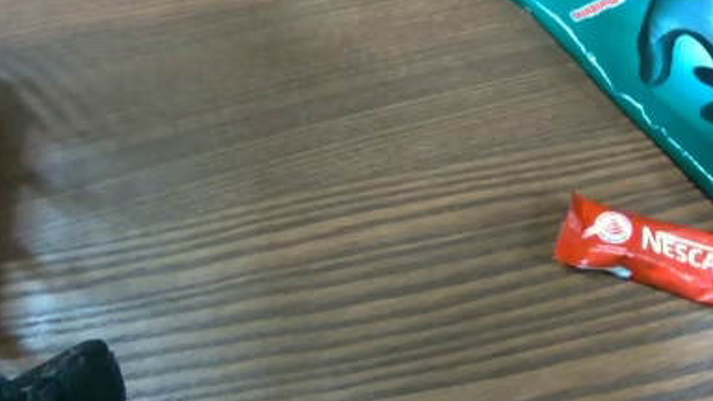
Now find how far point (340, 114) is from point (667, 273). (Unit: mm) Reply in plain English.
The segment joining point (667, 273) and point (340, 114) has a length of 160 mm.
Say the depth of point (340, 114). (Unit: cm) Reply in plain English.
From where the picture was taken, point (340, 114) is about 28.7 cm away.
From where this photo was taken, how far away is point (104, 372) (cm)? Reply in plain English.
Seen from the camera, point (104, 372) lies at a depth of 9.8 cm.
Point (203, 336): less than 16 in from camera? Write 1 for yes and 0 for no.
1
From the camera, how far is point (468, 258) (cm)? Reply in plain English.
Looking through the camera, point (468, 258) is about 25.1 cm away.
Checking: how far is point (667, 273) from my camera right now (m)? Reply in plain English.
From where the picture was taken, point (667, 273) is about 0.231 m away.
